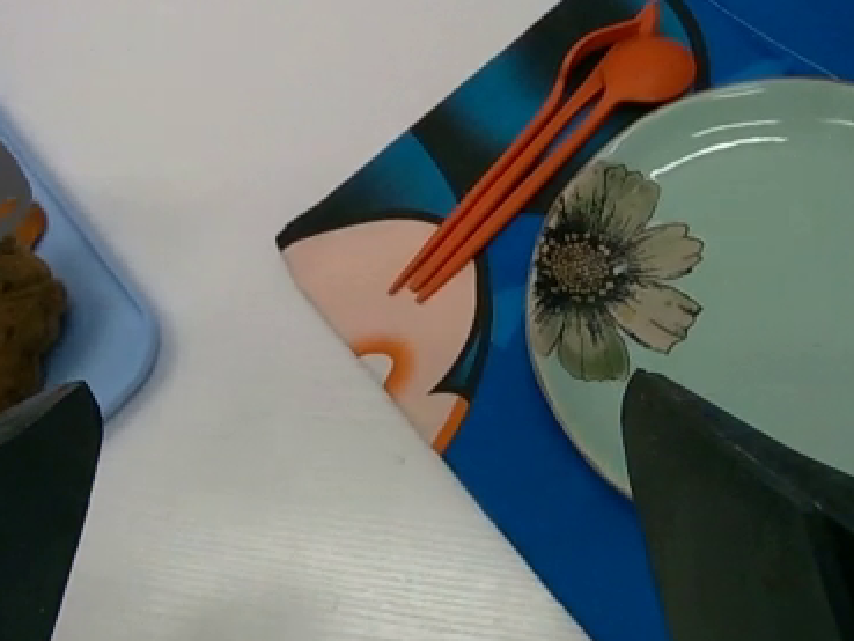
how far ahead along the gripper direction is the flowered plate at column 811, row 251
=> 16.3 cm
Identify whether the flowered plate at column 811, row 251 is left or right of the gripper in the image.
=> Right
How big is the sideways gap from the hand to the blue placemat at column 753, row 8, and which way?
=> Right: 17.9 cm
What is the projected distance from the fingertips to the blue placemat at column 753, row 8 along the approach direction?
=> 29.5 cm
